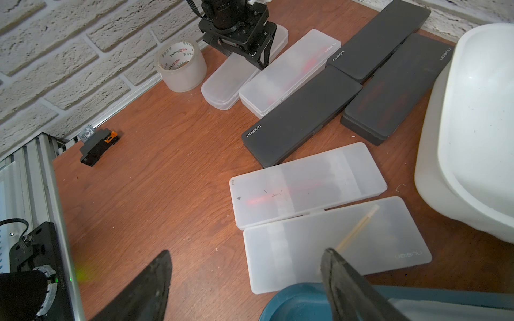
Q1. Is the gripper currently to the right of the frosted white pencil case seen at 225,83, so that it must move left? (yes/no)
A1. yes

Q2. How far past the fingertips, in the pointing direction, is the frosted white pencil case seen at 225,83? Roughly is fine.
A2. 0.31 m

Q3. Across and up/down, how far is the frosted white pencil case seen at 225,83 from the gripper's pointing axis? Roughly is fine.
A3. left by 0.05 m and up by 0.05 m

